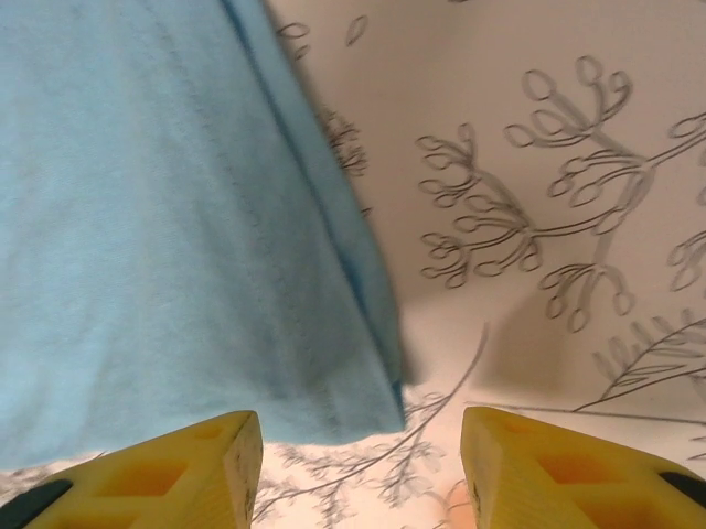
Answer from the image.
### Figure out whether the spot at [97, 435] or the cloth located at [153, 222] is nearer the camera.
The cloth located at [153, 222].

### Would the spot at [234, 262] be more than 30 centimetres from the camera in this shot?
No.

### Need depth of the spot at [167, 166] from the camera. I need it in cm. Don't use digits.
Eleven centimetres.

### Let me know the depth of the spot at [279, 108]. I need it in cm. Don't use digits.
Ten centimetres.

